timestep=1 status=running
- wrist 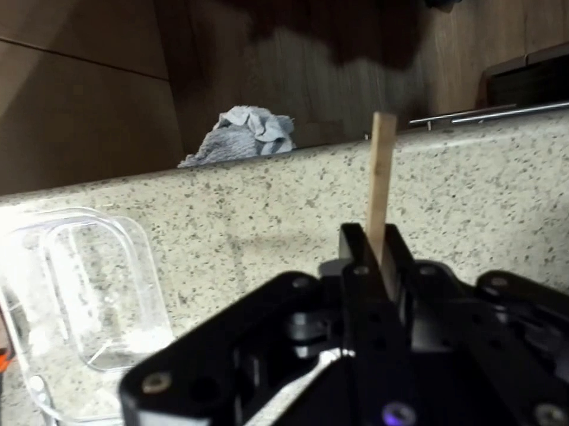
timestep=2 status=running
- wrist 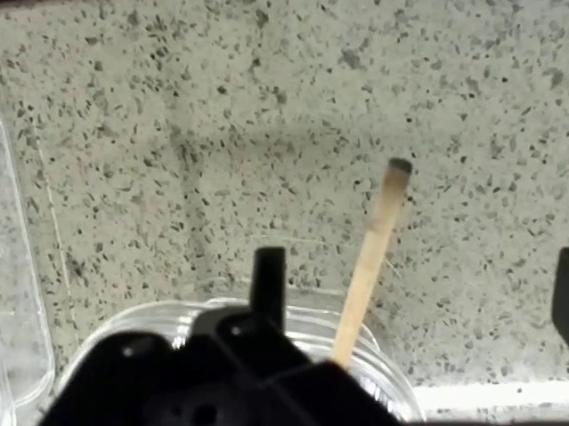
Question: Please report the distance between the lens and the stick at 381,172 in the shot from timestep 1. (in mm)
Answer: ~154 millimeters

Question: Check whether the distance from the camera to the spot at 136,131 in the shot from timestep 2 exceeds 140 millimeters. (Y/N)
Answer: Y

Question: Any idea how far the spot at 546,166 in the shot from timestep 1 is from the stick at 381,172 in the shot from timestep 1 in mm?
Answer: ~286 millimeters

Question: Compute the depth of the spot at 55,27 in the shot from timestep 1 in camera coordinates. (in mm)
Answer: ~662 millimeters

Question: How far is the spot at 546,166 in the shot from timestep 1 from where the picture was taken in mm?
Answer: ~366 millimeters

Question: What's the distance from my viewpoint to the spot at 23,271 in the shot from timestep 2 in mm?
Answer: ~314 millimeters

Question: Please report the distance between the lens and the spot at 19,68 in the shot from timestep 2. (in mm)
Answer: ~300 millimeters

